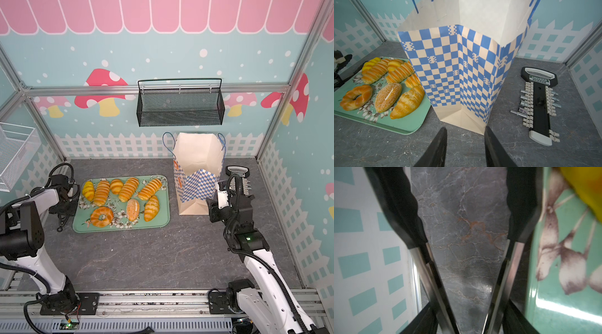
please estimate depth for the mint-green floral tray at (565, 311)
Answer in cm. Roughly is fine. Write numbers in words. eight centimetres
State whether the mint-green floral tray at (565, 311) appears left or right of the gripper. right
